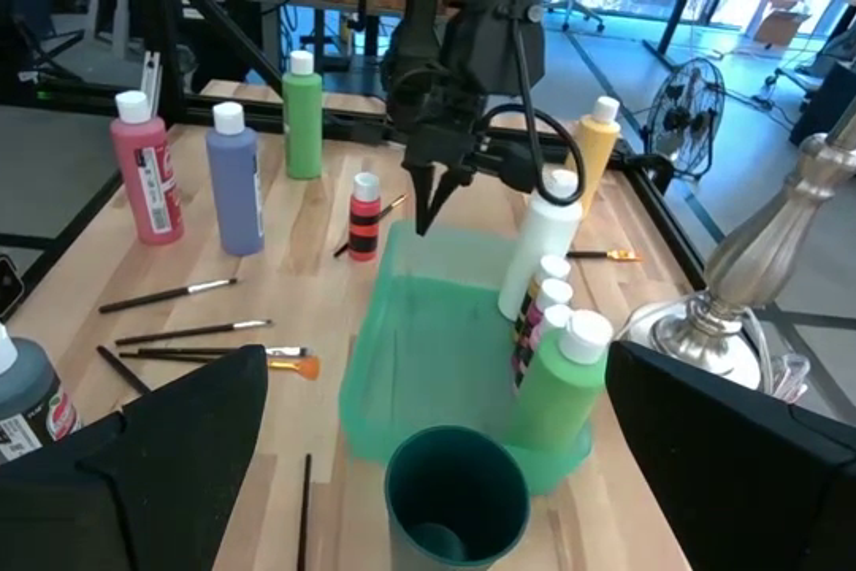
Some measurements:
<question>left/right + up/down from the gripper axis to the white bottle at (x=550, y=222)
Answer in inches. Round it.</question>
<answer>The sideways and vertical offset from the gripper's axis to the white bottle at (x=550, y=222) is 5 inches to the right and 2 inches down.</answer>
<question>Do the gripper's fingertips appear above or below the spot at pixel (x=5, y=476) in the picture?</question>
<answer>In the picture, the gripper's fingertips are above the spot at pixel (x=5, y=476).</answer>
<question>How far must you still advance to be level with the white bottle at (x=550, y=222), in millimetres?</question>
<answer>The white bottle at (x=550, y=222) is 353 millimetres ahead.</answer>
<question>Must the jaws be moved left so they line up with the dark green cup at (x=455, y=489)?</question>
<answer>No</answer>
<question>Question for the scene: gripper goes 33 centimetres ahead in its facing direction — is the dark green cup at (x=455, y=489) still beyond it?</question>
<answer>No</answer>
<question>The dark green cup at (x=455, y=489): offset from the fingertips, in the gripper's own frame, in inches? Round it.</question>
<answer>Shift 1 inch to the right, 8 inches down and 7 inches forward.</answer>
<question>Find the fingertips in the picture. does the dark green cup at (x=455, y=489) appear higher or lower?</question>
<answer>In the picture, the dark green cup at (x=455, y=489) appears lower than the fingertips.</answer>
